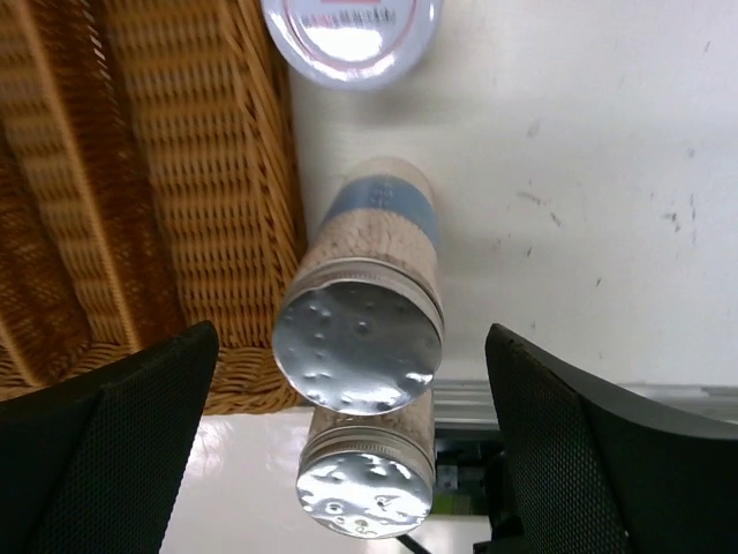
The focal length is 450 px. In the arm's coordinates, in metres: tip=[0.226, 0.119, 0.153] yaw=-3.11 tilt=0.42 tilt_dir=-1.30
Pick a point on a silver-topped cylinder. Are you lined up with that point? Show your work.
Silver-topped cylinder: pixel (367, 468)
Spot straight below the gripper: (350, 334)
Gap right in the picture: about 0.006 m
Gap up in the picture: about -0.061 m
Picture right, in the arm's axes = (cos(yaw), sin(yaw)) = (cos(-3.11), sin(-3.11)) = (-1.000, -0.032)
Picture up, in the arm's axes = (-sin(yaw), cos(yaw)) = (0.032, -1.000)
Move = gap right * picture right + gap up * picture up = 0.006 * (-1.000, -0.032) + (-0.061) * (0.032, -1.000) = (-0.008, 0.061) m
Target = tip + move = (0.226, 0.119) + (-0.008, 0.061) = (0.218, 0.180) m
Distance to move = sqrt((-0.008)^2 + 0.061^2) = 0.062 m
Lined up (within 0.02 m)? 0.062 >= 0.02, so no
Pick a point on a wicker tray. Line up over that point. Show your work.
Wicker tray: pixel (152, 207)
Spot straight below the gripper: (350, 334)
Gap right in the picture: about -0.146 m
Gap up in the picture: about -0.006 m, after correcting for the viewing angle (in raw pixels, the point is above the landing spot)
Picture right, in the arm's axes = (cos(yaw), sin(yaw)) = (cos(-3.11), sin(-3.11)) = (-1.000, -0.032)
Picture up, in the arm's axes = (-sin(yaw), cos(yaw)) = (0.032, -1.000)
Move = gap right * picture right + gap up * picture up = -0.146 * (-1.000, -0.032) + (-0.006) * (0.032, -1.000) = (0.146, 0.011) m
Target = tip + move = (0.226, 0.119) + (0.146, 0.011) = (0.372, 0.130) m
Distance to move = sqrt(0.146^2 + 0.011^2) = 0.146 m
Lined up to begin with (within 0.02 m)? 0.146 >= 0.02, so no
